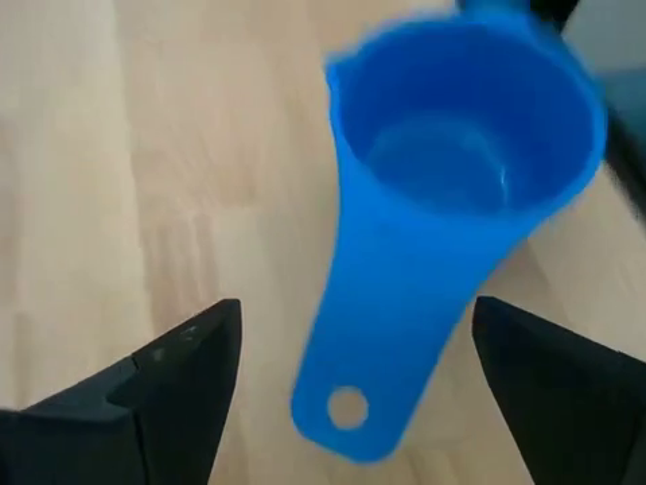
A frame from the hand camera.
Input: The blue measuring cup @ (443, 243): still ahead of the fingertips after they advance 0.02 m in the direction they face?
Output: no
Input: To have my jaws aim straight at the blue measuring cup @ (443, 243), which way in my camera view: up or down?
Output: up
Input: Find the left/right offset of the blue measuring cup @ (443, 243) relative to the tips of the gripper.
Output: right by 0.022 m
